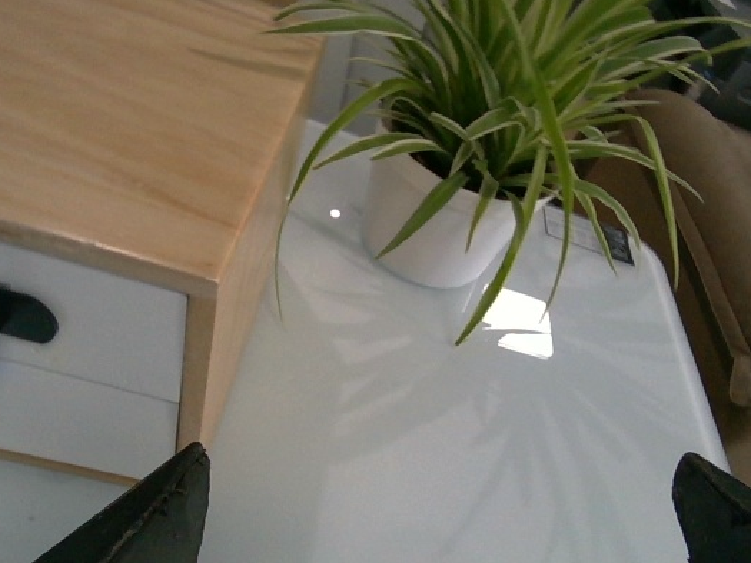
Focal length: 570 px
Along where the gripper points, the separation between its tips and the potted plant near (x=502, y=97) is 39.5 centimeters.
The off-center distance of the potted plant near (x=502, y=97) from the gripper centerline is 7.2 centimeters to the right.
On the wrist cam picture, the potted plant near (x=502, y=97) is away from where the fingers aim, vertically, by 1.4 centimeters up.
